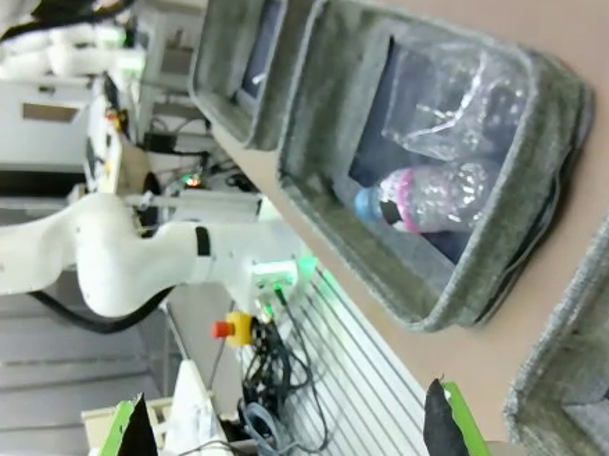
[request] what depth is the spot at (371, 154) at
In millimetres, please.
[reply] roughly 540 mm
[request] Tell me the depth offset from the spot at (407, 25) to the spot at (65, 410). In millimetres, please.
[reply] roughly 2675 mm
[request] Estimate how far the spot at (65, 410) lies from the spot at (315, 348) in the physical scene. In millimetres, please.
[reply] roughly 3021 mm
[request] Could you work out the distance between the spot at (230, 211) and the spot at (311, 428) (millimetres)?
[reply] roughly 1887 mm
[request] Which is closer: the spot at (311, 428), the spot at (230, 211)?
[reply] the spot at (311, 428)
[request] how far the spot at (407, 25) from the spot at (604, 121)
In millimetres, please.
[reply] roughly 229 mm
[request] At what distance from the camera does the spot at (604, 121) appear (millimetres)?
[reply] roughly 317 mm
